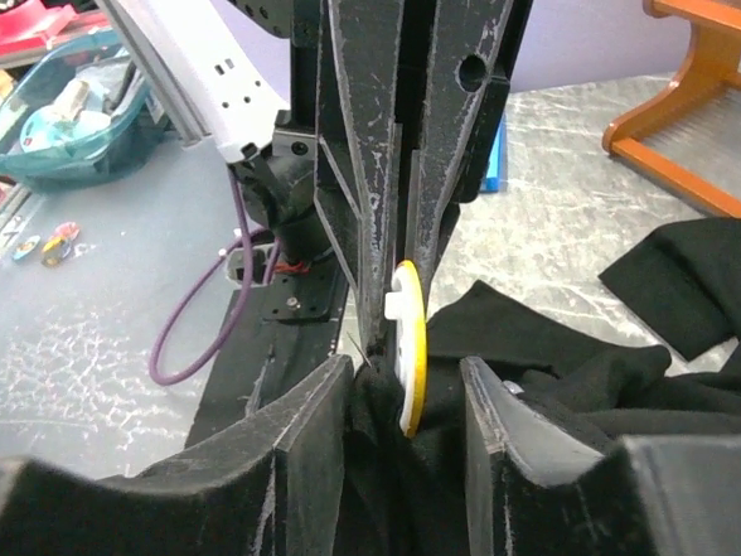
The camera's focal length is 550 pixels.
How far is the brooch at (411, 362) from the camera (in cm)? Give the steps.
Real size ≈ 3.8 cm
Edge pixels: (398, 263), (419, 418)
Size in pixels = √((419 - 398)² + (418 - 263)²) = 156 px
Depth = focal length · real size / size in pixels = 550 · 3.8 / 156 = 13.4 cm
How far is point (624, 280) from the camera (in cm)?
48.4
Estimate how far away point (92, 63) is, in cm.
90.9
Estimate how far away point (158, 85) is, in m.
0.731
